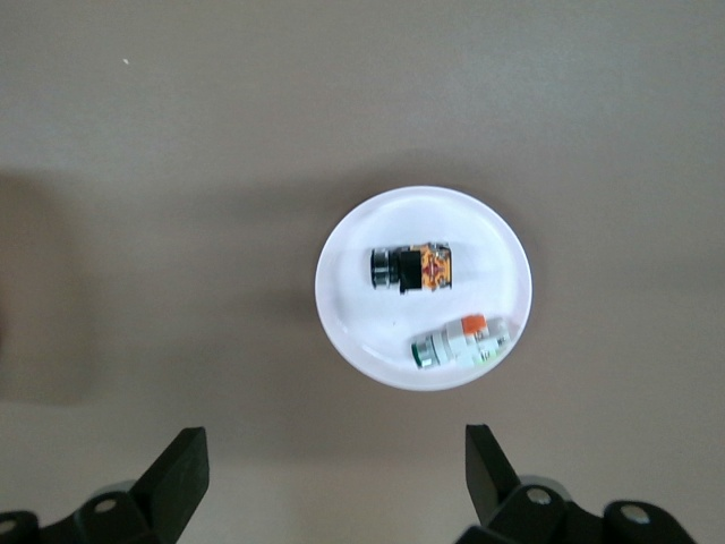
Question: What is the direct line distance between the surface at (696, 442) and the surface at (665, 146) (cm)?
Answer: 27.6 cm.

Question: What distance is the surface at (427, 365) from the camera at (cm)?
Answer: 39.1 cm.

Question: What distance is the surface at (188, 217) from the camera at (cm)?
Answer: 40.8 cm.

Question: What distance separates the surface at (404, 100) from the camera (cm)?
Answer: 35.5 cm.

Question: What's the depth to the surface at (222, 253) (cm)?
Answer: 41.4 cm.

